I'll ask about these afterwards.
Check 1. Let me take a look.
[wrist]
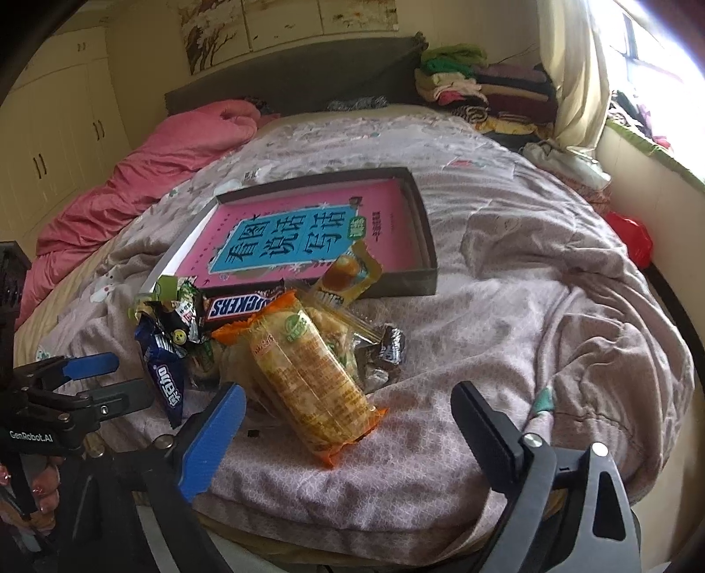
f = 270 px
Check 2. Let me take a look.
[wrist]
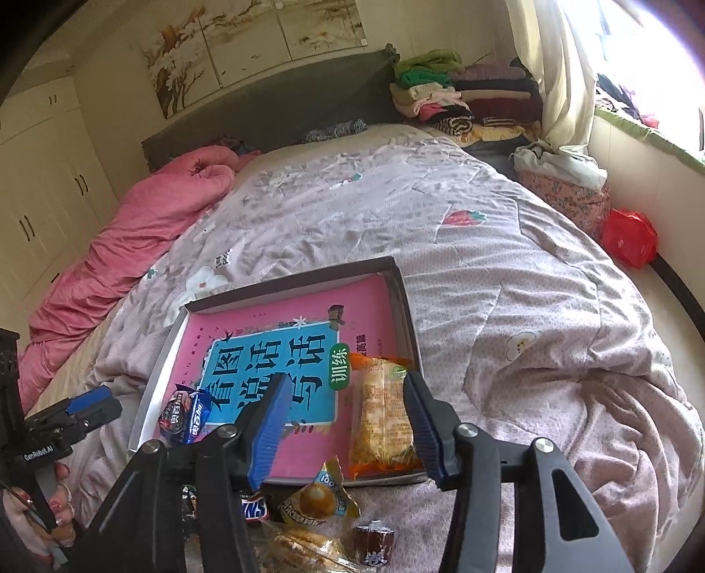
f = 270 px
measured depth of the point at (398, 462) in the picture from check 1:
13 cm
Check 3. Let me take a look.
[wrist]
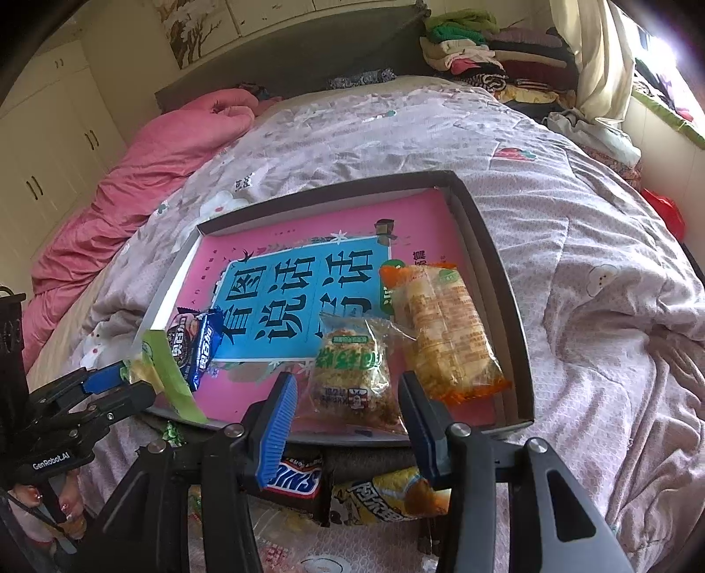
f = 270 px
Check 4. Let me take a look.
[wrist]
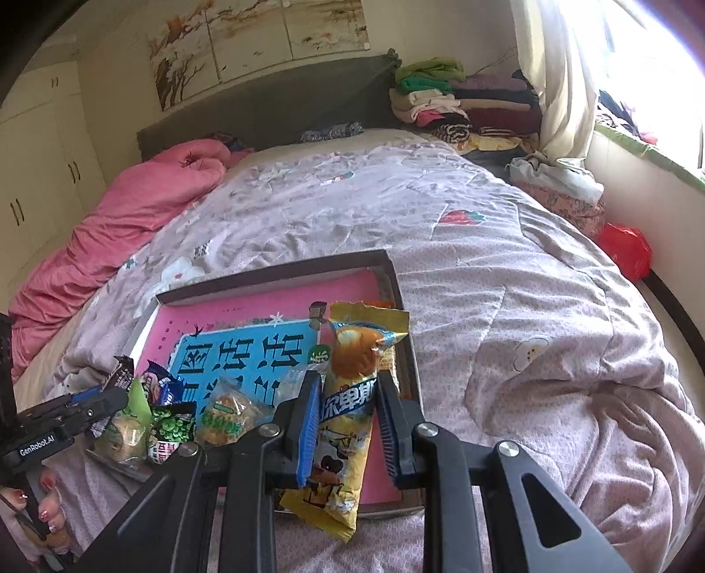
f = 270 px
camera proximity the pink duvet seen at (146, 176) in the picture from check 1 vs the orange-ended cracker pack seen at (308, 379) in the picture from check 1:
the orange-ended cracker pack
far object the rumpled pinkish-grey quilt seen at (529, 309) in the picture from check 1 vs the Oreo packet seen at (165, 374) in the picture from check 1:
the rumpled pinkish-grey quilt
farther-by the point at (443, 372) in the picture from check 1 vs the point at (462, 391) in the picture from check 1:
6 cm
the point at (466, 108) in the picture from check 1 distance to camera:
113 cm
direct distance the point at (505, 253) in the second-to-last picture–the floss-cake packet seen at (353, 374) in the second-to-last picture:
15 cm
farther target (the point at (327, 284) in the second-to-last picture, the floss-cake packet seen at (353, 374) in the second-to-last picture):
the point at (327, 284) in the second-to-last picture
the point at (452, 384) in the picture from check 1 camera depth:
16 cm
